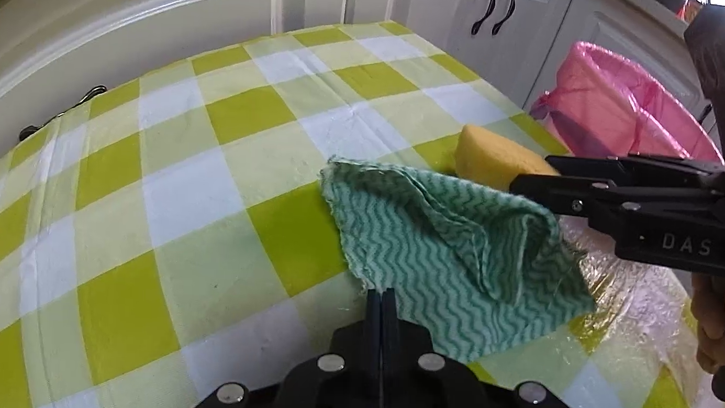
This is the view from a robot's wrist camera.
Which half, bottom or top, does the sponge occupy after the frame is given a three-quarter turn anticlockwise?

bottom

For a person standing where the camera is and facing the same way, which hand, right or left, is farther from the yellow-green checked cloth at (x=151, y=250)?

right

